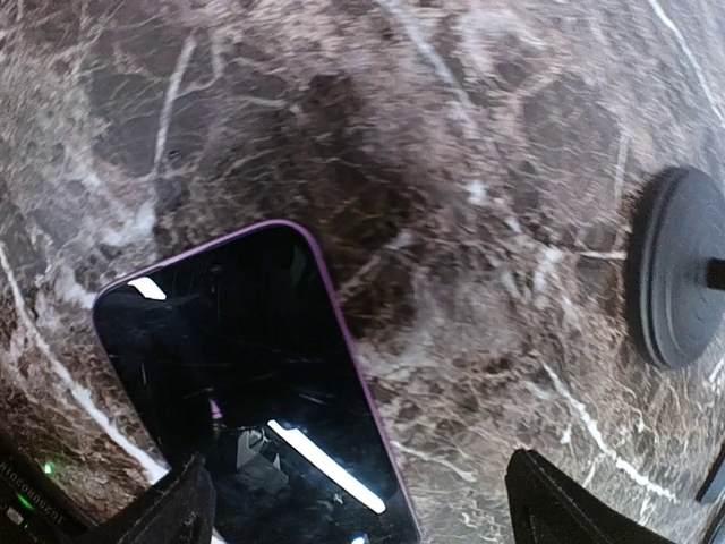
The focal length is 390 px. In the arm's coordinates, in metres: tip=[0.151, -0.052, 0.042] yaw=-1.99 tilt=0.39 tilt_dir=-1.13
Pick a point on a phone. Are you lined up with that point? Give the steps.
Phone: at (224, 339)
Where the gripper would land: (335, 423)
Gap right in the picture ~ -0.034 m
Gap up in the picture ~ 0.032 m
Picture right, in the arm's axes = (cos(yaw), sin(yaw)) = (cos(-1.99), sin(-1.99)) = (-0.407, -0.913)
Picture up, in the arm's axes = (-sin(yaw), cos(yaw)) = (0.913, -0.407)
Move = gap right * picture right + gap up * picture up = -0.034 * (-0.407, -0.913) + 0.032 * (0.913, -0.407) = (0.043, 0.018) m
Target = tip + move = (0.151, -0.052) + (0.043, 0.018) = (0.194, -0.034) m
Length of the move = sqrt(0.043**2 + 0.018**2) = 0.047 m
Lined up (within 0.02 m)? 0.047 >= 0.02, so no
